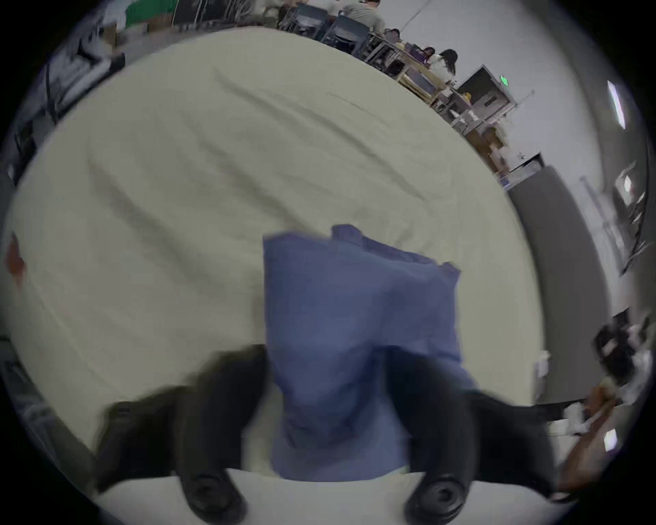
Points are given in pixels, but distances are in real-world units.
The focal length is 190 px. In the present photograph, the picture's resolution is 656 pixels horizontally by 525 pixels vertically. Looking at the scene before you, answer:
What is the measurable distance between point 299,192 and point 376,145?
0.20 meters

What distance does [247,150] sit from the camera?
17.9 cm

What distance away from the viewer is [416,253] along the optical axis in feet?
0.77

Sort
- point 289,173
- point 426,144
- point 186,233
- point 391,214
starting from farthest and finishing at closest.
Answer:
point 426,144, point 391,214, point 289,173, point 186,233

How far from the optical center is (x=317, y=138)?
230mm

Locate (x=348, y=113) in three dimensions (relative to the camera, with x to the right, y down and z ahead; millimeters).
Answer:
(37, -281, 295)

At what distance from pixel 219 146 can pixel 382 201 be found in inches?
8.22

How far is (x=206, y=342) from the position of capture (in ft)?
0.38

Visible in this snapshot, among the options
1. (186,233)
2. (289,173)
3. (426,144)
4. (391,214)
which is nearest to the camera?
(186,233)

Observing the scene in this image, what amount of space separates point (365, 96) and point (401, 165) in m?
0.28

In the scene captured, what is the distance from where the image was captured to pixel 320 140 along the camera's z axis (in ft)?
0.76

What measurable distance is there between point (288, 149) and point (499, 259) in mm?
579

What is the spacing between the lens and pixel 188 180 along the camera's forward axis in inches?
5.62

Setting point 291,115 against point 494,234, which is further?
point 494,234

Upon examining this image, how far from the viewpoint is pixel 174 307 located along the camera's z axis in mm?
113

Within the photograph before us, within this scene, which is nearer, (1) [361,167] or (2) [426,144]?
(1) [361,167]

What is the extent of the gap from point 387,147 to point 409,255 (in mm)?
216

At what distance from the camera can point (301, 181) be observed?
19.5cm

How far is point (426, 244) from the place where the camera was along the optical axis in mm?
251

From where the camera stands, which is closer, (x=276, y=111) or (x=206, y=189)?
(x=206, y=189)

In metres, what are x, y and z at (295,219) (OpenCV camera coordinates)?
(-0.031, -0.041, 0.178)

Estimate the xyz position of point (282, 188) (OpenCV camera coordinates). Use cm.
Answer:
(-4.6, -7.5, 18.2)

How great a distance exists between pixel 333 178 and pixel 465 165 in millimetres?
680
